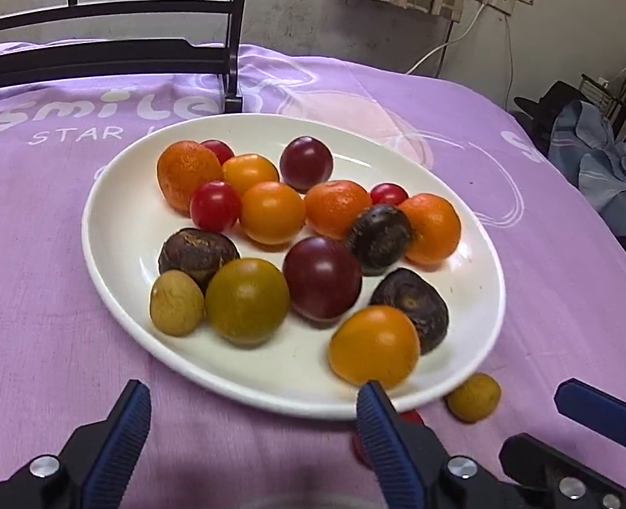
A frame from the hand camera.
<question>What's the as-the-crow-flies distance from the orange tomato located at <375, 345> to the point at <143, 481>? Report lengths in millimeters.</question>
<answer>About 112mm.</answer>
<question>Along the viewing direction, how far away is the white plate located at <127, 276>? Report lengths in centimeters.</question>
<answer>About 18.8cm.</answer>
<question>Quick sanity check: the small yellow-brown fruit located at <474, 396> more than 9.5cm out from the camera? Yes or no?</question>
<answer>Yes.</answer>
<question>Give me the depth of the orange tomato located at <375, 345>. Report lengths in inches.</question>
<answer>About 6.5in.</answer>
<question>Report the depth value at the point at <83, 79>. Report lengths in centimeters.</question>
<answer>About 37.6cm.</answer>
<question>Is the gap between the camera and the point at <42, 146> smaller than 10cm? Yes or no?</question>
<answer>No.</answer>
